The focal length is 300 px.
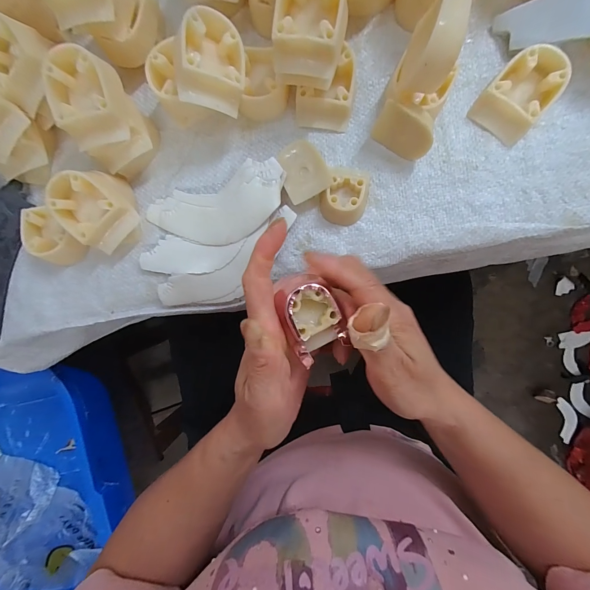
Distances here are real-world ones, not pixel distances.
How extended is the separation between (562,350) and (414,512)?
0.99m

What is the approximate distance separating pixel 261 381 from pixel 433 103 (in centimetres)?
24.0

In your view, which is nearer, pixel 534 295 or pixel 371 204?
pixel 371 204

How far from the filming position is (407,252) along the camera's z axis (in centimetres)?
25.0

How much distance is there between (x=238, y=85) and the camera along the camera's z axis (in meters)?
0.22

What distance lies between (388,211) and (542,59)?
0.15 meters

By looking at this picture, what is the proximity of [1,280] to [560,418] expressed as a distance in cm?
132.3

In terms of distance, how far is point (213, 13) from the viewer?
20.7cm

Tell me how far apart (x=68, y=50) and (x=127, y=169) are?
8.3 centimetres

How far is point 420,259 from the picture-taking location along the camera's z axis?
0.850 feet

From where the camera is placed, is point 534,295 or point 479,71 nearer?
point 479,71

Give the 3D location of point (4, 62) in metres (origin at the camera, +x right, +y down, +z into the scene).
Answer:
(-0.227, -0.182, 0.232)

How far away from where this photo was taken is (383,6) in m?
0.25

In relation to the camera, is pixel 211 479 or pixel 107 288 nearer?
pixel 211 479

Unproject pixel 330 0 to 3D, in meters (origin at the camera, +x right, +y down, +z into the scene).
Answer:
(0.023, -0.194, 0.196)

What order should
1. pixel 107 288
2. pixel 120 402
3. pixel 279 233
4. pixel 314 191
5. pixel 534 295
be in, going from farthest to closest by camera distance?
pixel 534 295 > pixel 120 402 > pixel 107 288 > pixel 314 191 > pixel 279 233

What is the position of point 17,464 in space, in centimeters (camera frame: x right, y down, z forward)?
(-51.1, 31.3, 54.6)

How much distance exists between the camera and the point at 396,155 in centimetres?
24.9

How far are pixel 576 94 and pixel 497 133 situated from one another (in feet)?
0.21

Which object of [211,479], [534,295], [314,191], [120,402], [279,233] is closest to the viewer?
[279,233]

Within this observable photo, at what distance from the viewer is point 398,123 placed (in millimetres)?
226

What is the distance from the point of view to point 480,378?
0.93 m

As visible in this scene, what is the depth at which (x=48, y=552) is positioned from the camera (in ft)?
1.82
